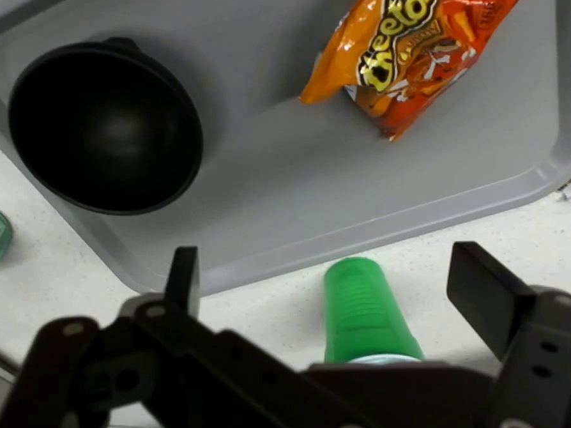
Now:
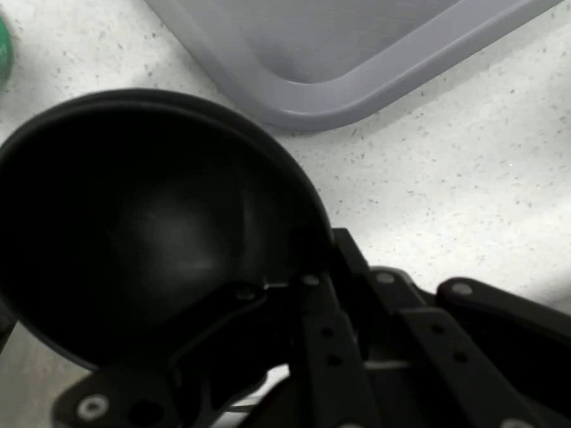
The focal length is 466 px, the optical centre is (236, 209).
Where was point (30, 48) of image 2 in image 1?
[20, 236]
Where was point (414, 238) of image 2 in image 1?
hidden
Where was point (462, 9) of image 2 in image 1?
[240, 263]
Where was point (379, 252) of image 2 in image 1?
hidden
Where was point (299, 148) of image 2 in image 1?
hidden
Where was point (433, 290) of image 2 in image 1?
hidden
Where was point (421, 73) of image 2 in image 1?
[219, 286]
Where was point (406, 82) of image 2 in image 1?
[211, 288]
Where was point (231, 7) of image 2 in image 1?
[128, 240]
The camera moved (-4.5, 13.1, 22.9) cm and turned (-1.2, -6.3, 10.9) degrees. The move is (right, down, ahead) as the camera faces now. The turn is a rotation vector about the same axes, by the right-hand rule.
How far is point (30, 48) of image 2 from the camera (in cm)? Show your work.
In image 1: (20, 236)
Lens distortion: small
Without the rotation = (20, 236) rotated by (1.2, 6.3, -10.9) degrees = (87, 259)
Shift in y = 259 - 48 = 211 px
Pixels from centre = 259 - 209 = 50 px
Depth = (focal length * move down - pixels from centre * move ahead) / shift = (466 * 13.1 - 50 * 22.9) / 211 = (6104.6 - 1145) / 211 = 4959.6 / 211 = 23.5 cm
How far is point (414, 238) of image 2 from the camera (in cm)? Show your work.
In image 1: hidden, so can't triangulate
Depth by eye ~ 33.1 cm
